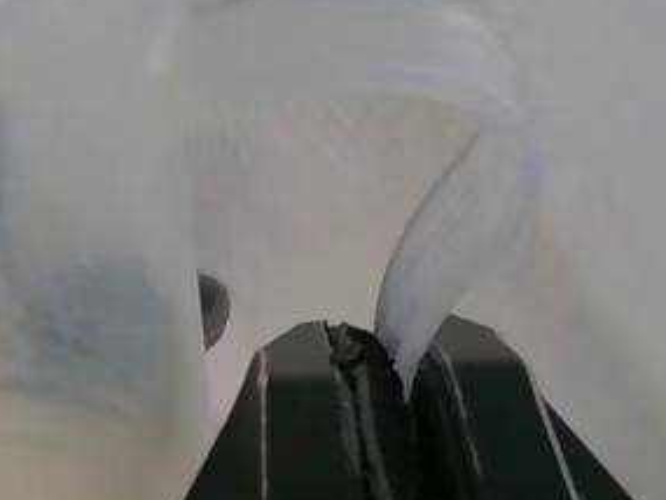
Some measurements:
How much distance separates the camera from the spot at (489, 419)? (Unit: centimetres)
Answer: 6.8
I need the actual distance from the spot at (489, 419) to the spot at (555, 421), not the on-screen one. (Unit: centimetres)
Answer: 0.6
Please tell me the depth of the spot at (622, 241) as seen from the camera. (Unit: centimetres)
Answer: 55.7
